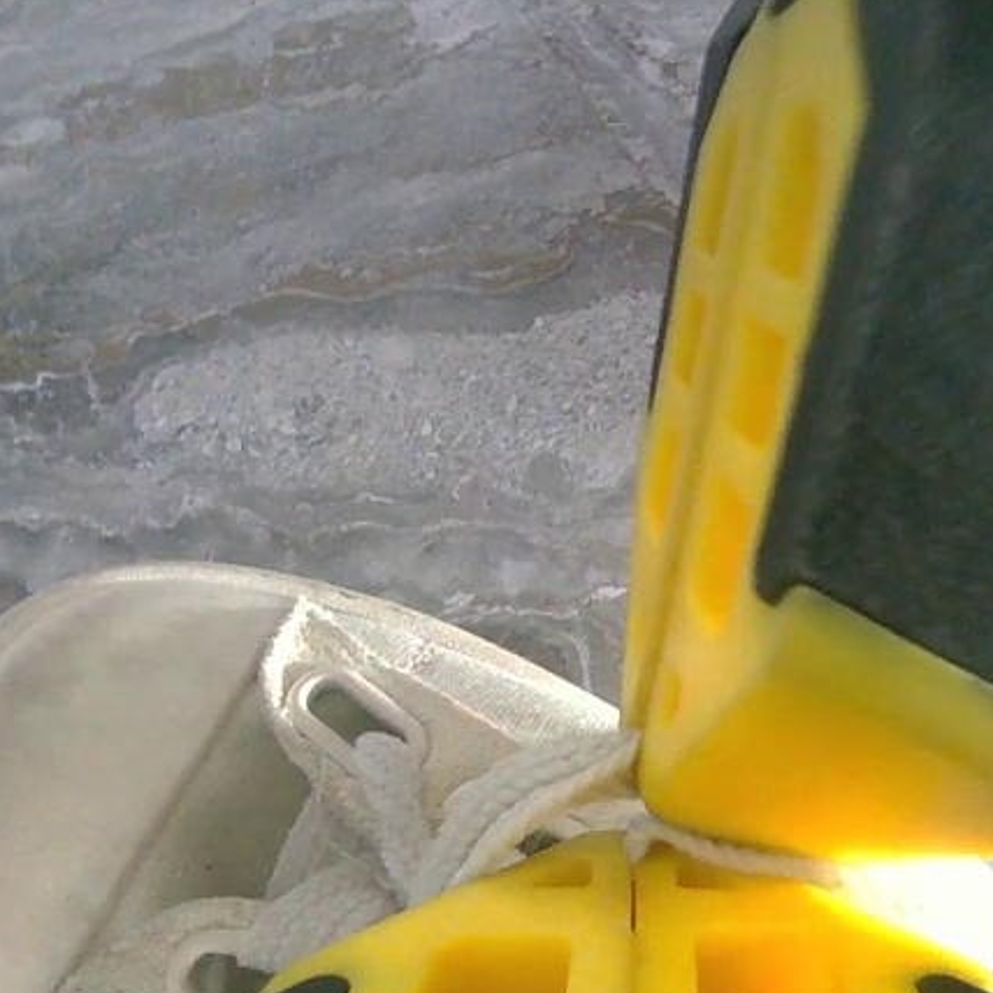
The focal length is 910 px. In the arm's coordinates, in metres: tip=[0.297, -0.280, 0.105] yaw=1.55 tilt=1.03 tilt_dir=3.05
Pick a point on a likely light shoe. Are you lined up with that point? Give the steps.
Likely light shoe: at (177, 776)
Going straight down, the gripper lands at: (632, 886)
Offset right in the picture ≈ -0.060 m
Offset up in the picture ≈ 0.022 m
Picture right, in the arm's axes = (cos(yaw), sin(yaw)) = (cos(1.55), sin(1.55)) = (0.021, 1.000)
Picture up, in the arm's axes = (-sin(yaw), cos(yaw)) = (-1.000, 0.021)
Move = offset right × picture right + offset up × picture up = -0.060 × (0.021, 1.000) + 0.022 × (-1.000, 0.021) = (-0.023, -0.060) m
Goal = tip + move = (0.297, -0.280) + (-0.023, -0.060) = (0.274, -0.340) m
Length of the move = √((-0.023)² + (-0.060)²) = 0.064 m
Lined up (within 0.02 m)? 0.064 ≥ 0.02, so no
